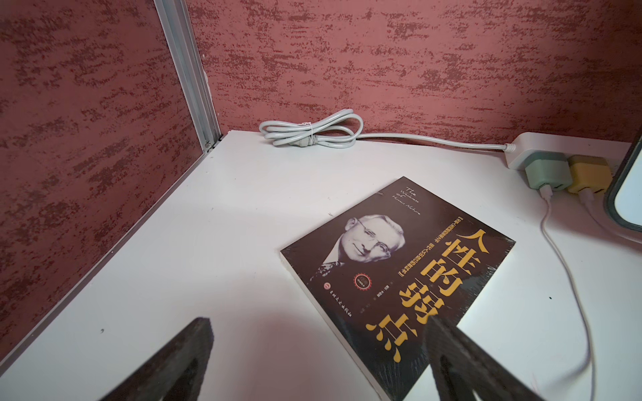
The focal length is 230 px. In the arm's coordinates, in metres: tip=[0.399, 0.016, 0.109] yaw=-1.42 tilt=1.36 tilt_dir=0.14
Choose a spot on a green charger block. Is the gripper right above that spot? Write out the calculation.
Green charger block: at (547, 164)
Spot straight below the gripper: (314, 393)
Error right in the picture ≈ 0.326 m
Error up in the picture ≈ 0.230 m
Picture right, in the arm's axes = (cos(yaw), sin(yaw)) = (cos(-1.42), sin(-1.42)) = (0.150, -0.989)
Picture up, in the arm's axes = (-sin(yaw), cos(yaw)) = (0.989, 0.150)
Move = error right · picture right + error up · picture up = 0.326 · (0.150, -0.989) + 0.230 · (0.989, 0.150) = (0.276, -0.288) m
New position = tip + move = (0.399, 0.016) + (0.276, -0.288) = (0.675, -0.272) m
Distance to move = √(0.276² + (-0.288)²) = 0.399 m
Lined up (within 0.02 m)? 0.399 ≥ 0.02, so no
